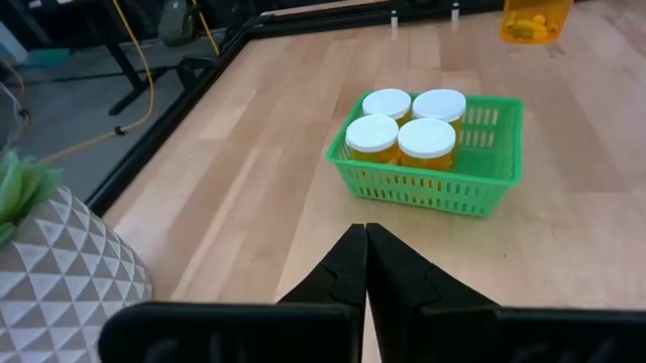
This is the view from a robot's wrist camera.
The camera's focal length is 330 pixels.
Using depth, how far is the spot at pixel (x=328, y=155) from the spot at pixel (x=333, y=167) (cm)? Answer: 7.5
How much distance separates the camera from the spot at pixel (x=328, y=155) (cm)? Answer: 28.5
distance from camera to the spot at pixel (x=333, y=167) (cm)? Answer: 35.9
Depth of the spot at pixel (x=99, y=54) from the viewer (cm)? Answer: 366.7
